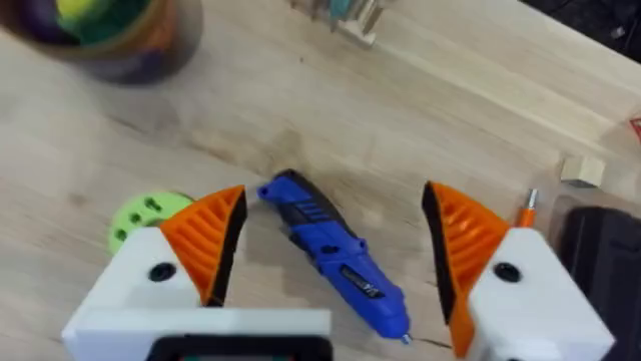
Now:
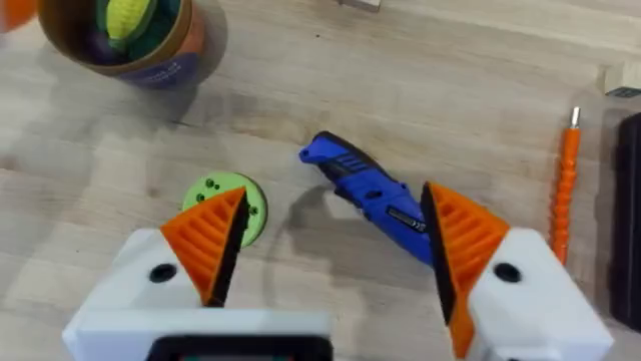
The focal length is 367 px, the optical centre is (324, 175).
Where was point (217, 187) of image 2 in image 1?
[159, 208]
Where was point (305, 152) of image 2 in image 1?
[265, 191]
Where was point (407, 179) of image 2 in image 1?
[367, 235]
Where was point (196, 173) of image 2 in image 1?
[136, 187]
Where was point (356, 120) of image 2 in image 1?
[325, 160]
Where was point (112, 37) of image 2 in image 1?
[61, 12]
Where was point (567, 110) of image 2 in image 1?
[526, 190]
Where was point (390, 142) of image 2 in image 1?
[356, 190]
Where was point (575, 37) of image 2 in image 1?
[545, 120]
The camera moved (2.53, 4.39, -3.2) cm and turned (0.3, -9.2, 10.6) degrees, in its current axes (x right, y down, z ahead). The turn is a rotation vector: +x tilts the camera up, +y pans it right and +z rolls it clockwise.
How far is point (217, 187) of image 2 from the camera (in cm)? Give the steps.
Match in image 1: (159, 208)
Lens distortion: small
Corrected for the turn = (159, 208) rotated by (-0.3, 9.2, -10.6) degrees = (234, 231)
Shift in y = 231 − 187 = 44 px
Pixels from centre = 231 − 175 = 56 px
Depth = (focal length × move down − pixels from centre × move ahead) ÷ shift = (367 × 4.39 − 56 × (-3.2)) ÷ 44 = (1611.13 − (-179.2)) ÷ 44 = 1790.33 ÷ 44 = 40.7 cm
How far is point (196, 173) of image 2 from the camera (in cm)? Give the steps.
Match in image 1: (136, 187)
Lens distortion: small
Corrected for the turn = (136, 187) rotated by (-0.3, 9.2, -10.6) degrees = (210, 215)
Shift in y = 215 − 173 = 42 px
Pixels from centre = 215 − 175 = 40 px
Depth = (focal length × move down − pixels from centre × move ahead) ÷ shift = (367 × 4.39 − 40 × (-3.2)) ÷ 42 = (1611.13 − (-128)) ÷ 42 = 1739.13 ÷ 42 = 41.4 cm
